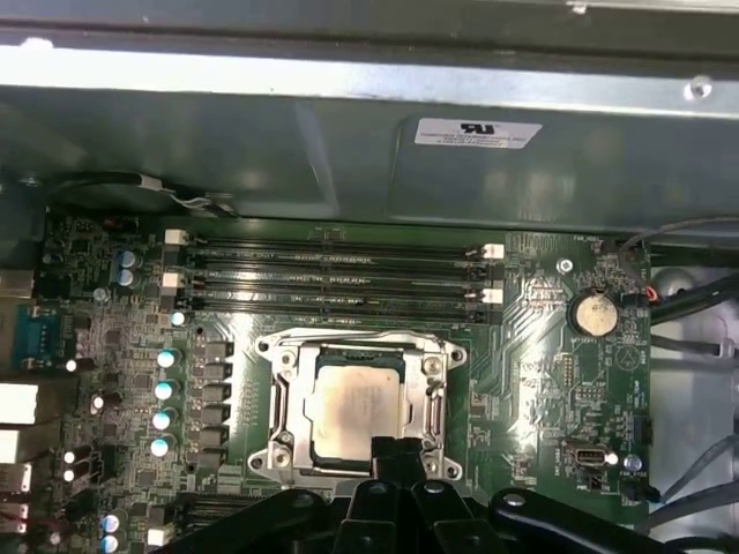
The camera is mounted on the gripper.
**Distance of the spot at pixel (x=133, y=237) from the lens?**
22.7 centimetres.

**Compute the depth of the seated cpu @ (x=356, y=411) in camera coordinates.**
21.3 centimetres.

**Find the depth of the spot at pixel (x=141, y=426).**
22.0 centimetres.

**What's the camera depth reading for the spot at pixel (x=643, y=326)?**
22.5 centimetres.

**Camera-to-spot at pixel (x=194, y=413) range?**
22.0 centimetres.

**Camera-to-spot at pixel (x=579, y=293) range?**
22.6 centimetres.

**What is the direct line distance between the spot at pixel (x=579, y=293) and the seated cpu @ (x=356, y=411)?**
12.3 centimetres.

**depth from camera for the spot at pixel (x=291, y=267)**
22.4 centimetres.

